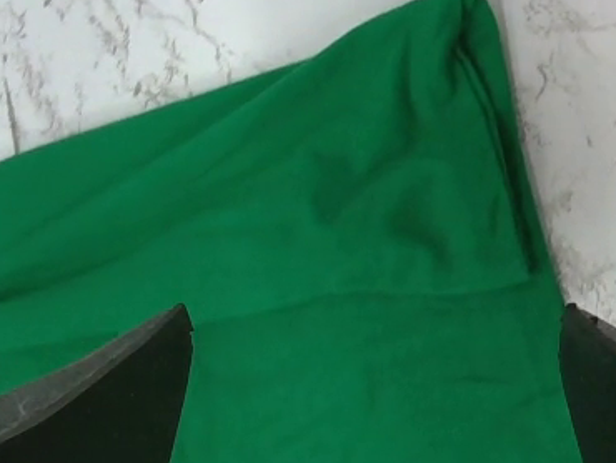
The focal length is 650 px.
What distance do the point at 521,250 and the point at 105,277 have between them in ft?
0.62

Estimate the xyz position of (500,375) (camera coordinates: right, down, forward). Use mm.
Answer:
(78, 58, 256)

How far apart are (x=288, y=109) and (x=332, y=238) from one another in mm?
60

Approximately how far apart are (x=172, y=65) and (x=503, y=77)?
0.520 ft

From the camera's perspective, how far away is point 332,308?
284 millimetres

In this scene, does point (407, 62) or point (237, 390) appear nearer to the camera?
point (407, 62)

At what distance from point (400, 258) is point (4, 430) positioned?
19.3 cm

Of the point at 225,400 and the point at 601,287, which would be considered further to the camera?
the point at 225,400

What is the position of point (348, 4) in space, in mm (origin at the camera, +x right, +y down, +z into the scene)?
(18, -100, 286)

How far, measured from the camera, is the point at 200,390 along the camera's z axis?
0.31 m

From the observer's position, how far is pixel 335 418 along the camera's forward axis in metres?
0.28

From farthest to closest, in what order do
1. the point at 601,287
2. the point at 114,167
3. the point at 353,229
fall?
the point at 114,167 > the point at 353,229 > the point at 601,287

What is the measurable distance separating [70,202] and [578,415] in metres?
0.27

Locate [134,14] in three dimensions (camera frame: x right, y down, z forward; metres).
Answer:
(-0.085, -0.107, 0.331)

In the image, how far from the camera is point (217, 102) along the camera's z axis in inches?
11.99

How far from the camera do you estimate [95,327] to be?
0.32 meters

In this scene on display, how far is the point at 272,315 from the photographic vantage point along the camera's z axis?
29.5 centimetres

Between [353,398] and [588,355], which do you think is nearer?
[588,355]

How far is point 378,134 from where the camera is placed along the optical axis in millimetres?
265

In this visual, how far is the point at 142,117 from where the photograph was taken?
0.32 m

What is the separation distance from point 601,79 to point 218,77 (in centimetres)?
17.0

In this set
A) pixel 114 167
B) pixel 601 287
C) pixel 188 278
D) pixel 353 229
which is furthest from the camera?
pixel 114 167

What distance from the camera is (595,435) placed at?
0.390 feet
